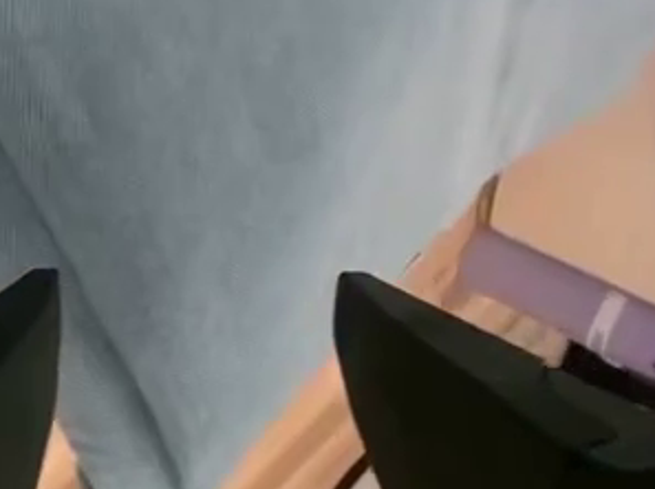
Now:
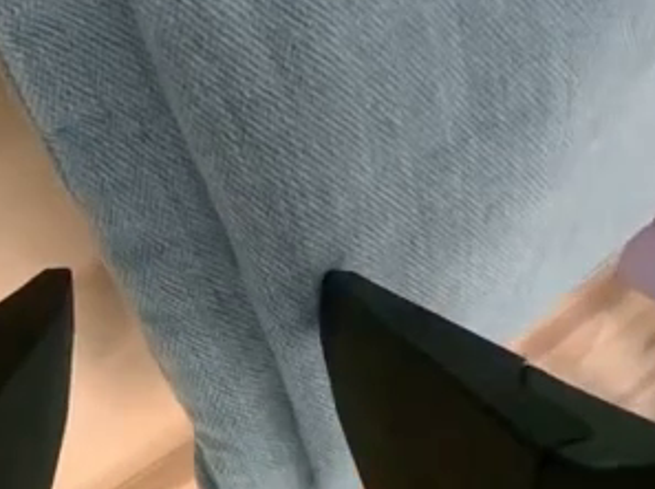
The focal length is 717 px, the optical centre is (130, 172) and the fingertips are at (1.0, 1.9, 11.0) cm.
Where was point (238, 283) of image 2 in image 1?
[85, 300]
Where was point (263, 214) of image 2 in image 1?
[97, 240]
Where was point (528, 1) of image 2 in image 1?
[292, 59]
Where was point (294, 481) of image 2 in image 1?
[162, 477]
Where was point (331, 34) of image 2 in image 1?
[135, 91]
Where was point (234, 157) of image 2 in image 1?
[68, 196]
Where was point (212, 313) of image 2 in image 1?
[68, 333]
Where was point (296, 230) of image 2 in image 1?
[127, 252]
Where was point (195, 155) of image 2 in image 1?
[36, 196]
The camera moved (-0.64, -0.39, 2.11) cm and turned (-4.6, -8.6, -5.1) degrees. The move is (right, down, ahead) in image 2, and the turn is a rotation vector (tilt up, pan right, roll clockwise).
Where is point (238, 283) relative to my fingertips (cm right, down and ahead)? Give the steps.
Same point in image 1: (85, 300)
Lens distortion: small
Without the rotation = (85, 300) rotated by (4.6, 8.6, 5.1) degrees = (184, 242)
Disparity in x = 184 - 238 = -54 px
Pixels from centre = 184 - 130 = 54 px
Depth = (focal length × move right - pixels from centre × move ahead) / disparity = (717 × (-0.64) - 54 × 2.11) / (-54) = (-458.88 - 113.94) / (-54) = -572.82 / (-54) = 10.6 cm
Right of the camera = (x - centre x) × depth / focal length = (238 - 130) × 10.6 / 717 = 1.6 cm
Down from the camera = (y - centre y) × depth / focal length = (283 - 172) × 10.6 / 717 = 1.6 cm
Offset = (right, down, depth) - fingertips = (1.6, 1.6, 10.6) - (1.0, 1.9, 11.0) = (0.6, -0.3, -0.4) cm
Is that point where the fingertips would close? yes
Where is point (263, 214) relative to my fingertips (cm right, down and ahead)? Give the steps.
Same point in image 1: (97, 240)
Lens distortion: small
Without the rotation = (97, 240) rotated by (4.6, 8.6, 5.1) degrees = (201, 184)
Disparity in x = 201 - 263 = -62 px
Pixels from centre = 201 - 130 = 71 px
Depth = (focal length × move right - pixels from centre × move ahead) / disparity = (717 × (-0.64) - 71 × 2.11) / (-62) = (-458.88 - 149.81) / (-62) = -608.69 / (-62) = 9.8 cm
Right of the camera = (x - centre x) × depth / focal length = (263 - 130) × 9.8 / 717 = 1.8 cm
Down from the camera = (y - centre y) × depth / focal length = (214 - 172) × 9.8 / 717 = 0.6 cm
Offset = (right, down, depth) - fingertips = (1.8, 0.6, 9.8) - (1.0, 1.9, 11.0) = (0.8, -1.3, -1.2) cm
Is that point where the fingertips would close? maybe
